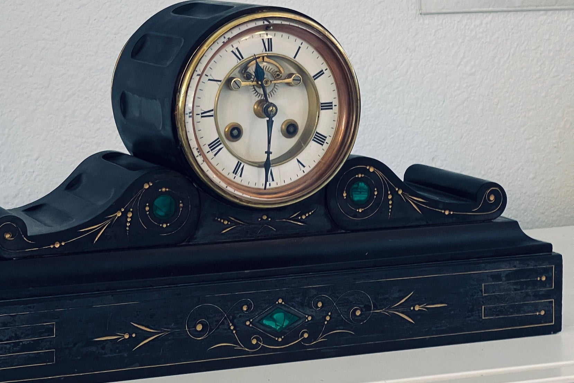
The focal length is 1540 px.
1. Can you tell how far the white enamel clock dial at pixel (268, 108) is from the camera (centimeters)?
112.3 cm
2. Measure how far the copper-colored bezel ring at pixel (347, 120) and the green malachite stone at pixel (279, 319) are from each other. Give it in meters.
0.155 m
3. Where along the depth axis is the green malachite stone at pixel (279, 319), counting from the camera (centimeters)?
113.2 cm
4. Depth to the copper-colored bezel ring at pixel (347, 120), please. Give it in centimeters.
114.2 cm
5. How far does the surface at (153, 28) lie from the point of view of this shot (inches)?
46.1 in
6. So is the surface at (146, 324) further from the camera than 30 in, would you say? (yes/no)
yes
